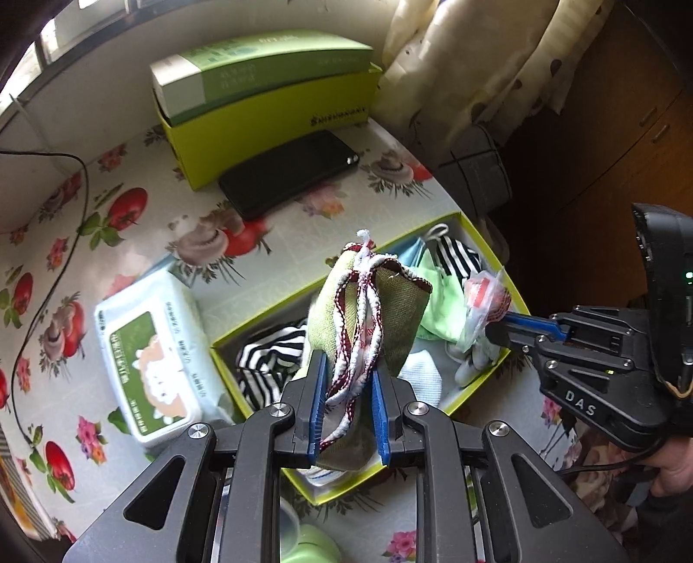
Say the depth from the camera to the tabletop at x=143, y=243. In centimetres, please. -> Estimated at 23.1 centimetres.
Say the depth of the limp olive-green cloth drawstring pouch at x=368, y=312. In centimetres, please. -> Estimated at 11.1 centimetres.
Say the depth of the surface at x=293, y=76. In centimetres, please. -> Estimated at 20.8 centimetres.
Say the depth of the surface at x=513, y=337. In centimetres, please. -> Estimated at 15.1 centimetres.
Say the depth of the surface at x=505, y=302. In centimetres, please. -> Estimated at 15.5 centimetres.
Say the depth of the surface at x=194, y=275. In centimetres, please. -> Estimated at 23.1 centimetres.
